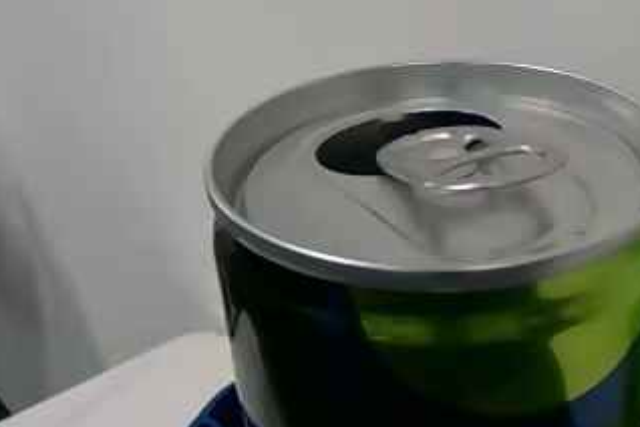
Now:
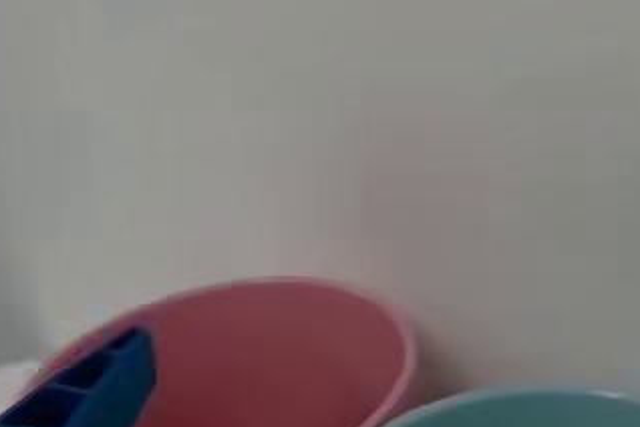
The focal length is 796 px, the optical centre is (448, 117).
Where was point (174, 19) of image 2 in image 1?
[319, 27]
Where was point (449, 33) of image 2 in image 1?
[531, 14]
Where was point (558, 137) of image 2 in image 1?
[616, 83]
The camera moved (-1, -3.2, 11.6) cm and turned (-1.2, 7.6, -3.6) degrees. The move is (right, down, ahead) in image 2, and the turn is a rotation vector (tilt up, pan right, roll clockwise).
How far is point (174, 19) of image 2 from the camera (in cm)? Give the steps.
Same point in image 1: (319, 27)
Lens distortion: small
Corrected for the turn = (319, 27) rotated by (1.2, -7.6, 3.6) degrees = (214, -5)
Disparity in x = 214 - 174 = 40 px
Pixels from centre = 214 - 448 = -234 px
Depth = (focal length * move right - pixels from centre * move ahead) / disparity = (796 * (-1) - (-234) * 11.6) / 40 = (-796 - (-2714.4)) / 40 = 1918.4 / 40 = 48.0 cm
